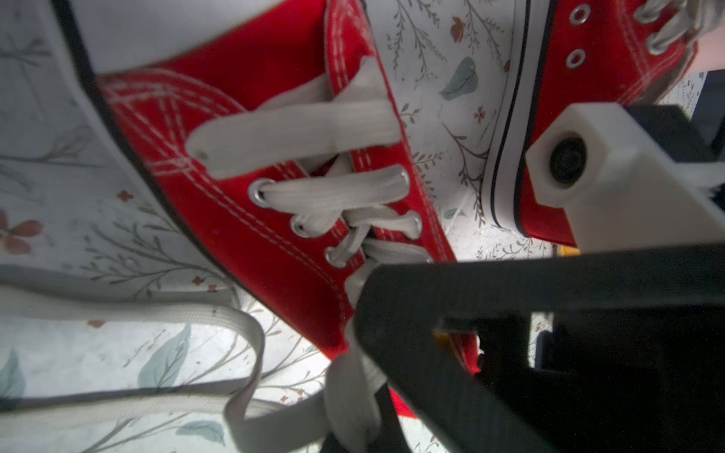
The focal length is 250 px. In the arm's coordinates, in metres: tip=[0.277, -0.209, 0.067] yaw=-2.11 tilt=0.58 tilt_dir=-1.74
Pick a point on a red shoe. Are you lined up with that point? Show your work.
Red shoe: at (250, 203)
Where the gripper would land: (311, 303)
Gap right in the image ≈ -0.030 m
Gap up in the image ≈ 0.059 m
Image right, in the arm's axes = (cos(yaw), sin(yaw)) = (cos(-2.11), sin(-2.11)) = (-0.513, -0.858)
Image up, in the arm's axes = (-sin(yaw), cos(yaw)) = (0.858, -0.513)
Move = gap right × image right + gap up × image up = -0.030 × (-0.513, -0.858) + 0.059 × (0.858, -0.513) = (0.066, -0.005) m
New position = tip + move = (0.277, -0.209) + (0.066, -0.005) = (0.343, -0.214) m
Distance to move = √(0.066² + (-0.005)²) = 0.066 m
Lined up (within 0.02 m)? 0.066 ≥ 0.02, so no
